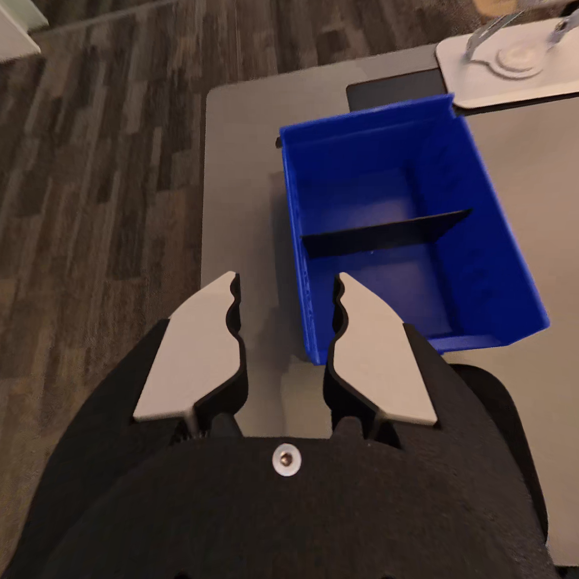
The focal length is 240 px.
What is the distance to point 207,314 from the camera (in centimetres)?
9.4

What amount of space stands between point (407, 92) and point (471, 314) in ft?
1.31

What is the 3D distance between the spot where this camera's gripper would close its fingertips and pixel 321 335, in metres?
0.20

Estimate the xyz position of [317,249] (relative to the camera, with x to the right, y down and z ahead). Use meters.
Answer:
(0.039, -0.054, 0.333)

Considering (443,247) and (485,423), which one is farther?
(443,247)

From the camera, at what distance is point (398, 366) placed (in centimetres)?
7.5

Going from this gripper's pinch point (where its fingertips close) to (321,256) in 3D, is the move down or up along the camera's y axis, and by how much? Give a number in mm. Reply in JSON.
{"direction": "up", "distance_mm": 41}

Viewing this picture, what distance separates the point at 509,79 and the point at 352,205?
13.41 inches

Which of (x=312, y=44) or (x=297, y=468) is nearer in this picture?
(x=297, y=468)

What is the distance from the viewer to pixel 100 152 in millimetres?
1546

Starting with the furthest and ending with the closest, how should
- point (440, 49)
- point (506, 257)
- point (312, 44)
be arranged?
point (312, 44)
point (440, 49)
point (506, 257)

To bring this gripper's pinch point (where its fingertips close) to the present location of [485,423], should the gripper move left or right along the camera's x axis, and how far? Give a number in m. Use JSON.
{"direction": "right", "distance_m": 0.049}

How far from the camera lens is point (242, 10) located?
1.73m

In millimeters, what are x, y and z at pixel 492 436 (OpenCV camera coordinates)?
(49, 35, 58)

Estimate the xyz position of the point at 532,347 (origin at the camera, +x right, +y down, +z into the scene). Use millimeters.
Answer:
(295, 71, 296)

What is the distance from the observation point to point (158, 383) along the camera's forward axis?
68 mm

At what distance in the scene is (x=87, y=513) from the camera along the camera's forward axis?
43 millimetres

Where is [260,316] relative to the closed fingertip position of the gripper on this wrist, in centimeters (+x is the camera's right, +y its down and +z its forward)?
(-4.1, 4.7, 20.5)

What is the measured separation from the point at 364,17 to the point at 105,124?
71.12 inches

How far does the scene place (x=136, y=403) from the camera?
0.207 ft

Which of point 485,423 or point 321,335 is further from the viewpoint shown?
point 321,335

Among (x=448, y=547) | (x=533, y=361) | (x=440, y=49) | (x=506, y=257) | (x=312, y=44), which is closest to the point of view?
(x=448, y=547)

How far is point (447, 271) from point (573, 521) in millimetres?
285

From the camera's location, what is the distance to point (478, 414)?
0.06m

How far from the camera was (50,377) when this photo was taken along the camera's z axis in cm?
116.6

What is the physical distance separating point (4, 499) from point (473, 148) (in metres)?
1.93

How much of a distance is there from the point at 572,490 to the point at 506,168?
0.41 m
